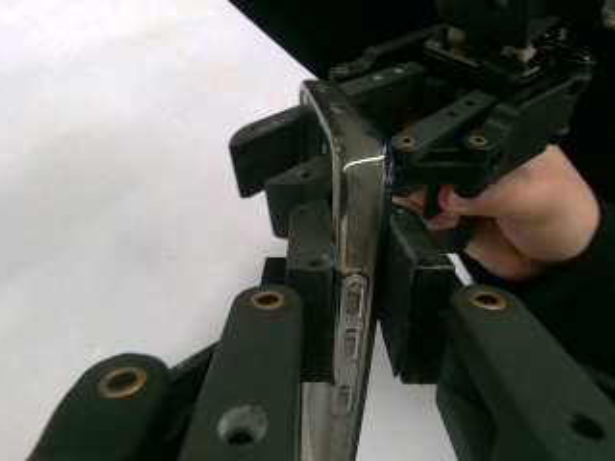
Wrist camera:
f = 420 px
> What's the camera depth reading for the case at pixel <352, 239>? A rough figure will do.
8 cm.
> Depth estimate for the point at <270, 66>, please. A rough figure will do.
46 cm.
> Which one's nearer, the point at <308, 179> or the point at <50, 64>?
The point at <308, 179>.
